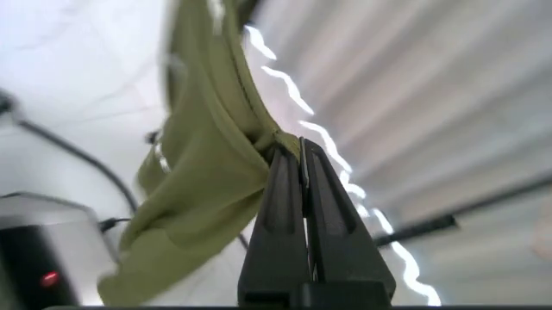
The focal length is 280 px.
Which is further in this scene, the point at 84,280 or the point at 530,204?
the point at 530,204

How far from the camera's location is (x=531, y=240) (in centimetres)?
103.3

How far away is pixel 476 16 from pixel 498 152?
1.616ft

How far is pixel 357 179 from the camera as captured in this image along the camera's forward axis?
1.52 m

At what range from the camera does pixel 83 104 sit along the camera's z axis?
1.07 meters

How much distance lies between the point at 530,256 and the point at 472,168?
0.39 metres

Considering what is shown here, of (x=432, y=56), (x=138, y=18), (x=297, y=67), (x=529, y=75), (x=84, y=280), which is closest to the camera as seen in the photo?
(x=84, y=280)

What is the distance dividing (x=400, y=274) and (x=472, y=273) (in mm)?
310

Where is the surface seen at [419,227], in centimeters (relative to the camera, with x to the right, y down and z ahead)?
(32.5, 16.6, 62.2)

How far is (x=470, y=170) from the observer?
1.10m

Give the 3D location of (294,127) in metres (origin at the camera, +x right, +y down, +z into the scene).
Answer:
(0.112, -0.149, 1.548)

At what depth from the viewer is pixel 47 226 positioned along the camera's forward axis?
26.69 inches

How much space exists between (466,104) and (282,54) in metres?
0.97

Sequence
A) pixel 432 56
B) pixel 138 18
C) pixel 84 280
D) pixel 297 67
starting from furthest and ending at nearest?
pixel 297 67 > pixel 138 18 > pixel 432 56 > pixel 84 280

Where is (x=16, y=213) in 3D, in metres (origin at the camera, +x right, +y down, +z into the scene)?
(-0.612, 0.143, 0.653)

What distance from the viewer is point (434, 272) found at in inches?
53.90

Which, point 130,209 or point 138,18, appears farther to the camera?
point 138,18

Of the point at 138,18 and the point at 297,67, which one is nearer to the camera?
the point at 138,18

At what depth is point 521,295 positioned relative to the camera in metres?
1.12

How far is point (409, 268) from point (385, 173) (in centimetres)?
52.8

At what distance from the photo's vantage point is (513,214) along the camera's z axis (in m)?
1.05

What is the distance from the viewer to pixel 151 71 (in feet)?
4.21

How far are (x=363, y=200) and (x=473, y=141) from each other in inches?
24.14
